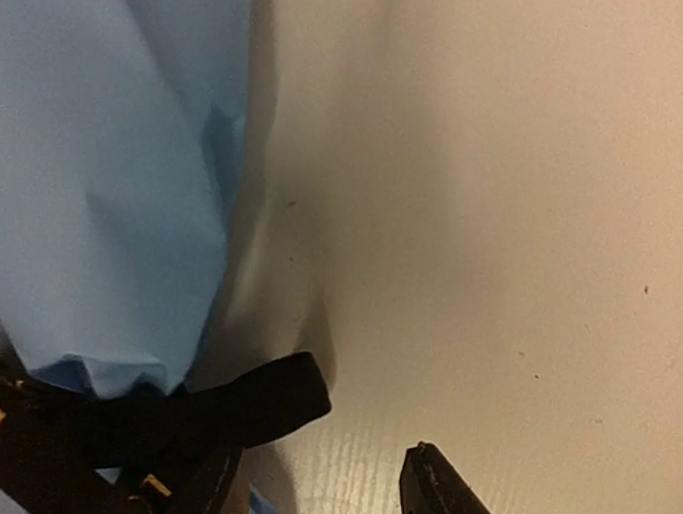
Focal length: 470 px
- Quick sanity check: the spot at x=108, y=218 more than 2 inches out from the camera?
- yes
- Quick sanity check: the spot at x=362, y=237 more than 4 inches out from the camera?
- yes
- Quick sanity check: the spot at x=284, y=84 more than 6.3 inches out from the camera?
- yes
